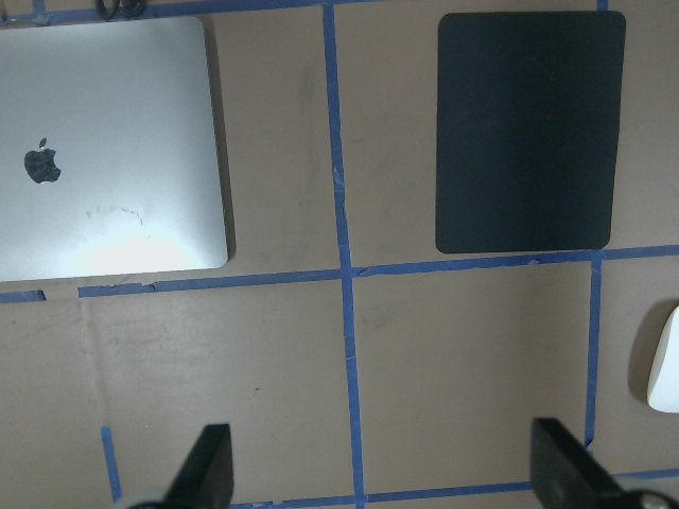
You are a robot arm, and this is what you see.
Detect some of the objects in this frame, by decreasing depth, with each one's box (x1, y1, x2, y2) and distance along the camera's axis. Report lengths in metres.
1. black mouse pad: [436, 12, 625, 253], 0.435 m
2. silver laptop: [0, 18, 227, 281], 0.429 m

